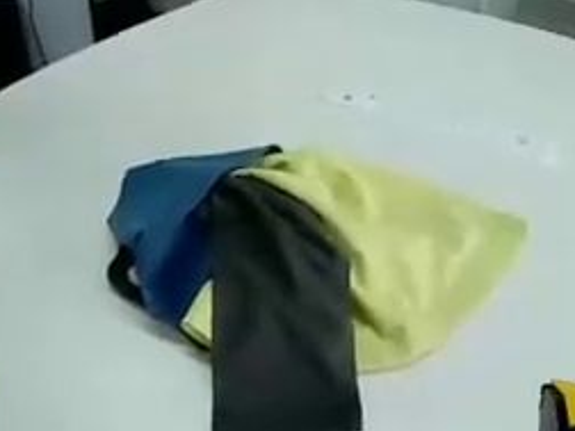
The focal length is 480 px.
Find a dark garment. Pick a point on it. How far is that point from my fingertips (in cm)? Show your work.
Where the fingertips would meet: pixel (292, 359), depth ≈ 12.8 cm
Dark garment: pixel (286, 391), depth ≈ 26.7 cm
Ahead = object depth - fingertip depth = 26.7 - 12.8 = 13.9 cm
Right of the fingertips ≈ 0.9 cm
Down from the fingertips ≈ 8.2 cm
Total distance = sqrt(ahead^2 + right^2 + down^2) = sqrt(13.9^2 + 0.9^2 + 8.2^2) = 16.2 cm
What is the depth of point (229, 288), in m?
0.31
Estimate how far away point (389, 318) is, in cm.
30.6
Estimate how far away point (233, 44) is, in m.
0.79
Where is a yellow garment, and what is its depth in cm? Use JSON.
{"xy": [427, 254], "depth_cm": 35.8}
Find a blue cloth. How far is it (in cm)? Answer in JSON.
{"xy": [160, 215], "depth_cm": 33.6}
